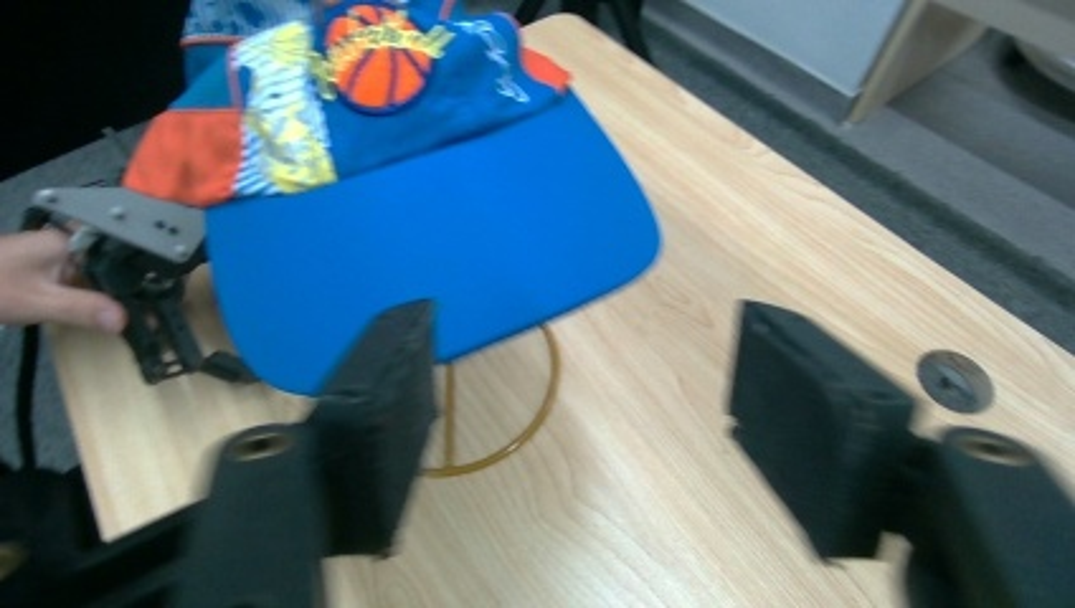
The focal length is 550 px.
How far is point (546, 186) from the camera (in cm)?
17.0
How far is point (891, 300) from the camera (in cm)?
42.1
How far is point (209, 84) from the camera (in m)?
0.211
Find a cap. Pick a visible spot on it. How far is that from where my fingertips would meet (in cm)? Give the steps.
Where the fingertips would meet: at (579, 345), depth ≈ 11.2 cm
Cap: at (386, 148), depth ≈ 16.9 cm
Ahead = object depth − fingertip depth = 16.9 − 11.2 = 5.7 cm
Right of the fingertips ≈ -5.5 cm
Down from the fingertips ≈ -5.7 cm
Total distance = √(ahead² + right² + down²) = √(5.7² + (-5.5)² + (-5.7)²) = 9.8 cm
